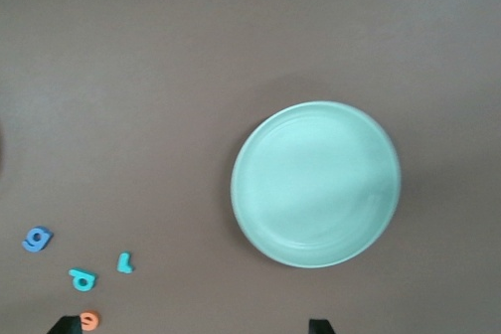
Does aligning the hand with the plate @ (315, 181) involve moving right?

yes

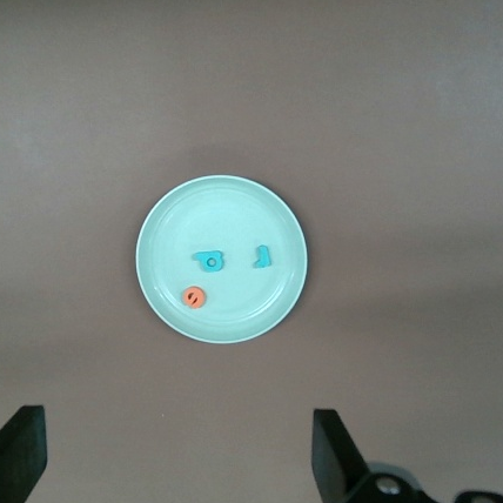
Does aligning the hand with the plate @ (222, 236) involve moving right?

yes

